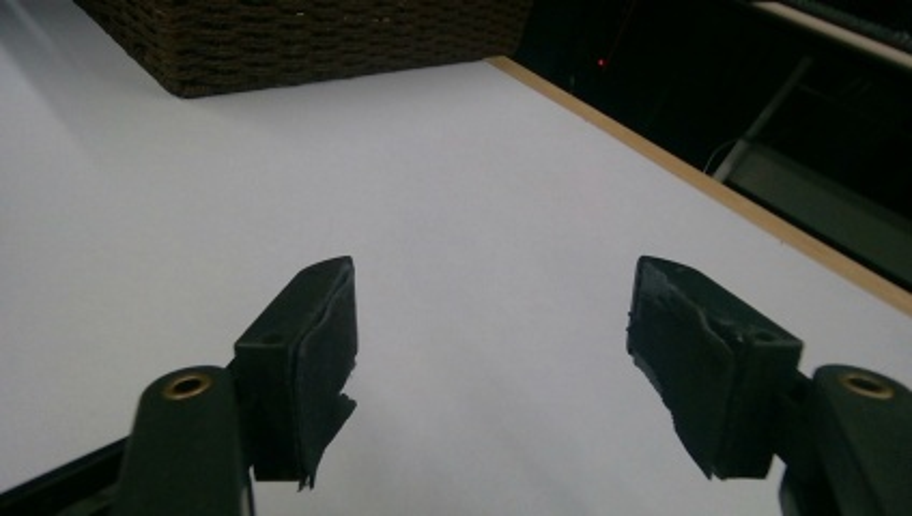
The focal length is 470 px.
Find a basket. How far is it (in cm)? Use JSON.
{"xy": [216, 48], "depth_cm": 29.5}
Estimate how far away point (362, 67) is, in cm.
38.8
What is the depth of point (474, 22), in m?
0.45
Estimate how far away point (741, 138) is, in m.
1.50
